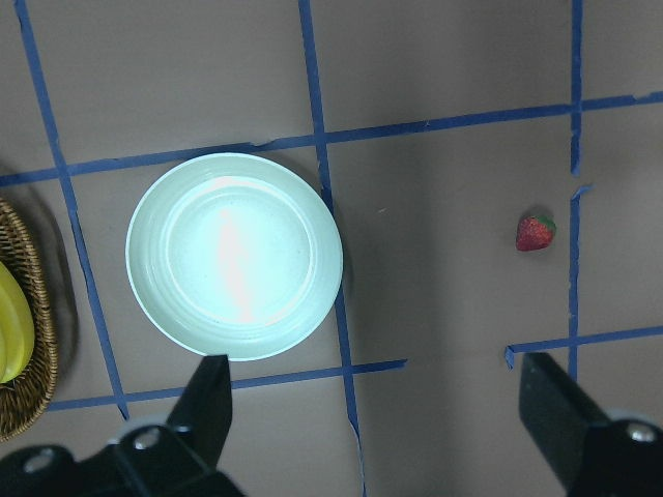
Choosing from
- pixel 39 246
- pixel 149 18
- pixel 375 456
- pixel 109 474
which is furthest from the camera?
pixel 375 456

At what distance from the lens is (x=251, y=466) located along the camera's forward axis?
531 mm

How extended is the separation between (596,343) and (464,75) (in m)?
0.311

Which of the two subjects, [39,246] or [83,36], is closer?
[83,36]

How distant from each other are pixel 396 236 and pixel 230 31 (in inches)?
9.34

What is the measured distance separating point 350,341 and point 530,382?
0.368 meters

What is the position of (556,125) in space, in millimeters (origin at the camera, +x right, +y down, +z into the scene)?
(202, -113, 451)

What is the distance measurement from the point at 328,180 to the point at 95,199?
21.8 centimetres

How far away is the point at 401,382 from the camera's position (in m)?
0.512

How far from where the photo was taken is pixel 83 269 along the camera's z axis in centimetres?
46.8

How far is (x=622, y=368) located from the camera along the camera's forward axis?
1.705ft

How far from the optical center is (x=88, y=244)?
46.1cm

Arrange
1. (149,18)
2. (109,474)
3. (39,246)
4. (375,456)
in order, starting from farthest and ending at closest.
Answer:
(375,456), (39,246), (149,18), (109,474)

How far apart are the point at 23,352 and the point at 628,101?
607 mm

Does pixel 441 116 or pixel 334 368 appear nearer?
pixel 441 116

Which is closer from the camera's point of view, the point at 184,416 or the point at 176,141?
the point at 184,416

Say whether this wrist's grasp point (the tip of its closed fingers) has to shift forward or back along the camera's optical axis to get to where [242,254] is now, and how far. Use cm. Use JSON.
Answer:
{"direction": "forward", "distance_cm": 30.3}

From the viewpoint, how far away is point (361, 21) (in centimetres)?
42.1

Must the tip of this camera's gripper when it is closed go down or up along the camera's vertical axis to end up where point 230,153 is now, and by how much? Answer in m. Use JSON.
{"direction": "up", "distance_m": 0.119}

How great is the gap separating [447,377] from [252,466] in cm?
23.4

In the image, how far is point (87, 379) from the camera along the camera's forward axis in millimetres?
497

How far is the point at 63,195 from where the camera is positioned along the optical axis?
449 millimetres

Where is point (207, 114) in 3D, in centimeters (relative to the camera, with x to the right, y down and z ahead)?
(-11.9, -11.9, 43.6)

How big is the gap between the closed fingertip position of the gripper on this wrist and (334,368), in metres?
0.357

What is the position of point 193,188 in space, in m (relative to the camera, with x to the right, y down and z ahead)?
(-0.133, -0.052, 0.440)

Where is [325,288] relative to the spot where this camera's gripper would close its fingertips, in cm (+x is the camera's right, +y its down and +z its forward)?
(-2.5, 0.1, 30.4)

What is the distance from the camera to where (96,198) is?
45.1cm
